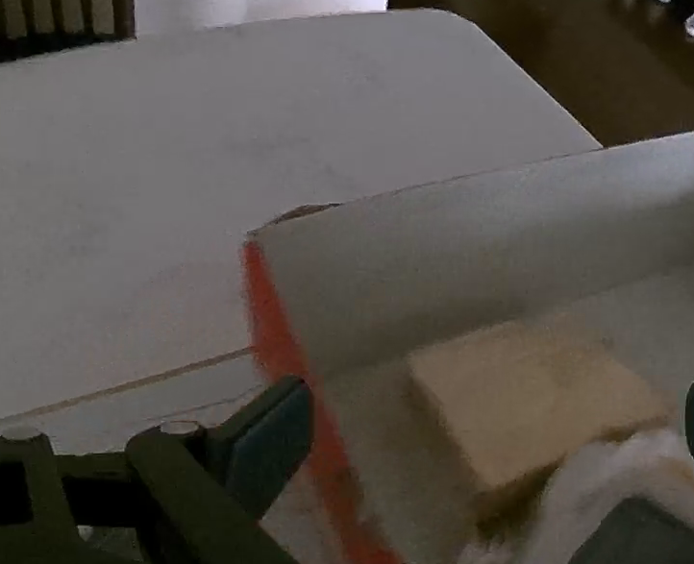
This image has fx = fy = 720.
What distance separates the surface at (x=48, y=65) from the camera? 49.3cm.
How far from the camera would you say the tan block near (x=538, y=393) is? 29.4cm.
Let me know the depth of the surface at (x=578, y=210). 31.9cm.
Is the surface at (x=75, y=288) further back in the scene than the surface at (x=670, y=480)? Yes.
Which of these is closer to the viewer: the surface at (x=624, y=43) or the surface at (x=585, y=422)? The surface at (x=585, y=422).
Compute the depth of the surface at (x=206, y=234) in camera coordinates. 40.2cm.
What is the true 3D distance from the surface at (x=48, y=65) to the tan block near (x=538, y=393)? 42.0cm.
